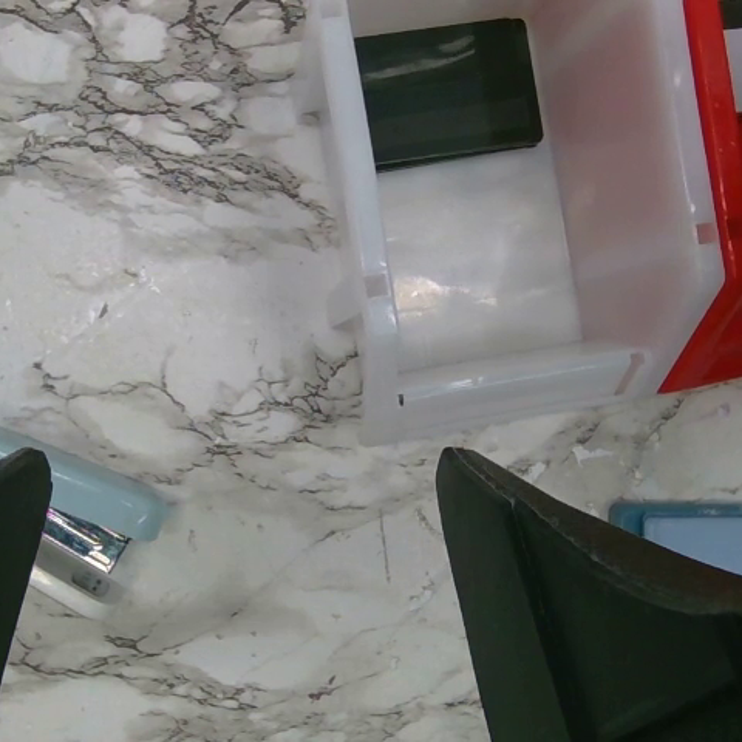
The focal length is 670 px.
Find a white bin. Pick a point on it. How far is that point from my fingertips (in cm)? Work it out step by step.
Where the fingertips would meet: at (246, 464), depth ≈ 14.9 cm
White bin: at (524, 294), depth ≈ 29.1 cm
Ahead = object depth − fingertip depth = 29.1 − 14.9 = 14.2 cm
Right of the fingertips ≈ 11.4 cm
Down from the fingertips ≈ -5.6 cm
Total distance = √(ahead² + right² + down²) = √(14.2² + 11.4² + (-5.6)²) = 19.1 cm
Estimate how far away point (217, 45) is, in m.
0.28
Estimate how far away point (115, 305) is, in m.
0.28
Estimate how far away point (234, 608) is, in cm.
28.7
